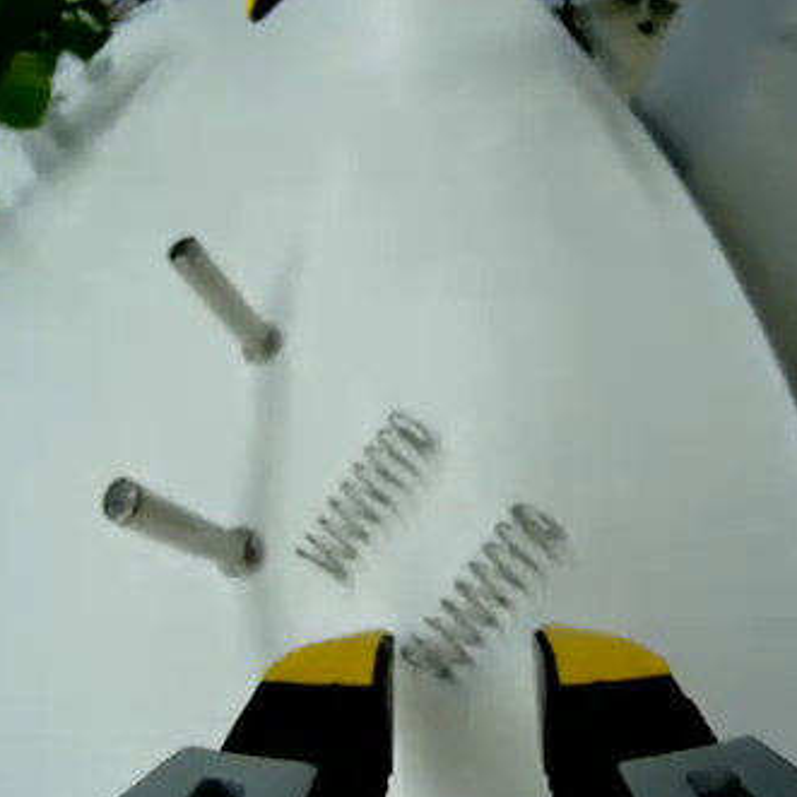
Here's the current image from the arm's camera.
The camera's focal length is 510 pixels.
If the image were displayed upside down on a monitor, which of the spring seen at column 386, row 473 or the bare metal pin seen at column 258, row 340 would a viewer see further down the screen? the bare metal pin
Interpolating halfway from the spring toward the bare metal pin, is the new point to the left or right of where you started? left
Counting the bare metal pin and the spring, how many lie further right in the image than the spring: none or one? none
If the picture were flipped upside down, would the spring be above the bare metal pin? yes
